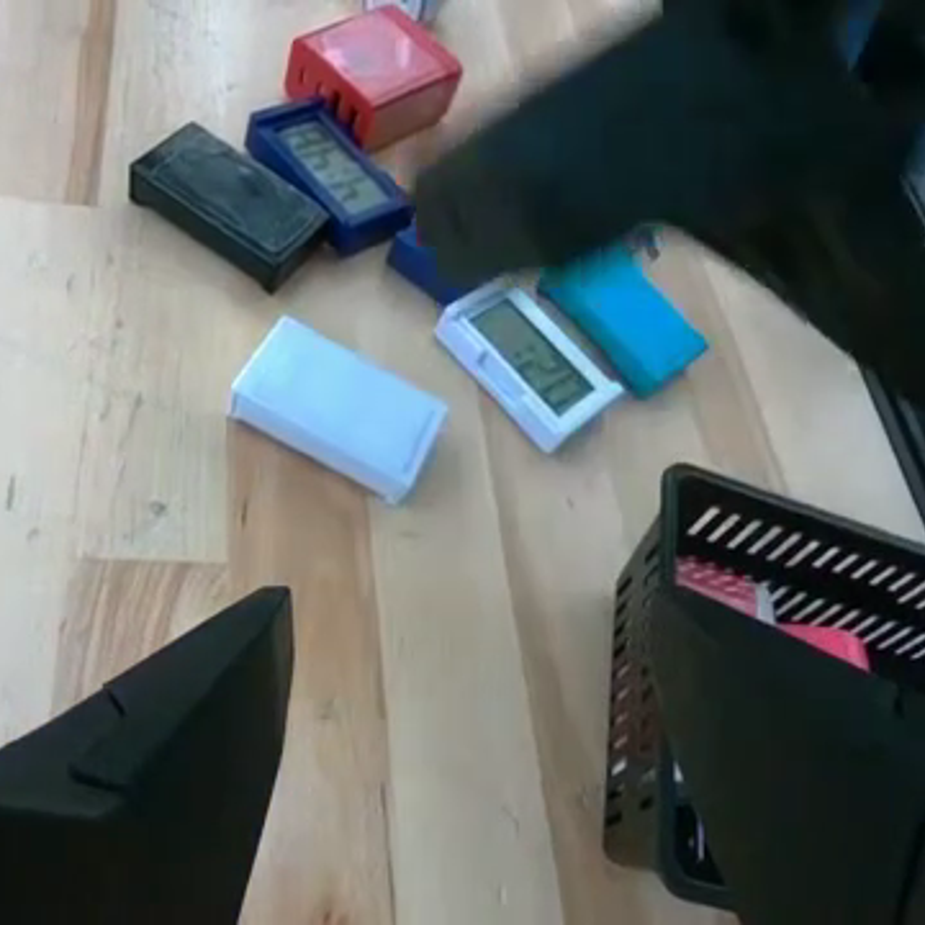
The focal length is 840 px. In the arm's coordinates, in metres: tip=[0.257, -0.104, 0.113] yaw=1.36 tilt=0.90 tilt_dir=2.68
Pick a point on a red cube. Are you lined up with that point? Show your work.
Red cube: pixel (371, 62)
Spot straight below the gripper: (295, 774)
Gap right in the image ≈ 0.007 m
Gap up in the image ≈ 0.259 m
Image right, in the arm's axes = (cos(yaw), sin(yaw)) = (cos(1.36), sin(1.36)) = (0.209, 0.978)
Image up, in the arm's axes = (-sin(yaw), cos(yaw)) = (-0.978, 0.209)
Move = gap right × image right + gap up × image up = 0.007 × (0.209, 0.978) + 0.259 × (-0.978, 0.209) = (-0.252, 0.061) m
Goal = tip + move = (0.257, -0.104) + (-0.252, 0.061) = (0.005, -0.043) m
Length of the move = √((-0.252)² + 0.061²) = 0.259 m
Lined up (within 0.02 m)? 0.259 ≥ 0.02, so no
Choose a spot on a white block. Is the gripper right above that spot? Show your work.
White block: pixel (340, 409)
Spot straight below the gripper: (295, 774)
Gap right in the image ≈ 0.004 m
Gap up in the image ≈ 0.105 m
Image right, in the arm's axes = (cos(yaw), sin(yaw)) = (cos(1.36), sin(1.36)) = (0.209, 0.978)
Image up, in the arm's axes = (-sin(yaw), cos(yaw)) = (-0.978, 0.209)
Move = gap right × image right + gap up × image up = 0.004 × (0.209, 0.978) + 0.105 × (-0.978, 0.209) = (-0.102, 0.026) m
Goal = tip + move = (0.257, -0.104) + (-0.102, 0.026) = (0.155, -0.078) m
Length of the move = √((-0.102)² + 0.026²) = 0.105 m
Lined up (within 0.02 m)? 0.105 ≥ 0.02, so no
